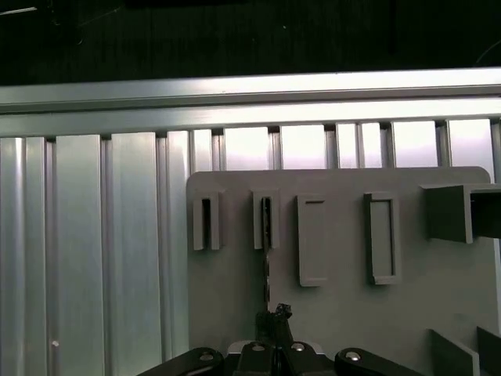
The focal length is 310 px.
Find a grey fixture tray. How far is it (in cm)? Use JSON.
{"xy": [365, 272], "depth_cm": 20.6}
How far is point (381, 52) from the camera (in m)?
1.026
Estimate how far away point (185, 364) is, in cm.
9.8
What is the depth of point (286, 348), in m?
0.116
